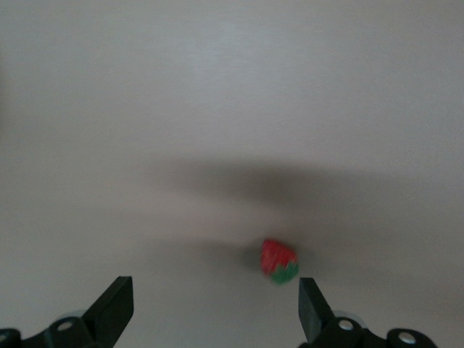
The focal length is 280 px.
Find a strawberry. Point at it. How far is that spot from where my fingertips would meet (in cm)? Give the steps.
Where the fingertips would meet: pixel (216, 283), depth: about 16.4 cm
Strawberry: pixel (279, 260), depth: about 23.7 cm
Ahead = object depth - fingertip depth = 23.7 - 16.4 = 7.3 cm
Right of the fingertips: about 4.8 cm
Down from the fingertips: about 0.8 cm
Straight-line distance = sqrt(ahead^2 + right^2 + down^2) = sqrt(7.3^2 + 4.8^2 + 0.8^2) = 8.8 cm
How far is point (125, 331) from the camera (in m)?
0.284
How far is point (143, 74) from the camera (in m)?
0.233
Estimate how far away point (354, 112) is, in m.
0.227
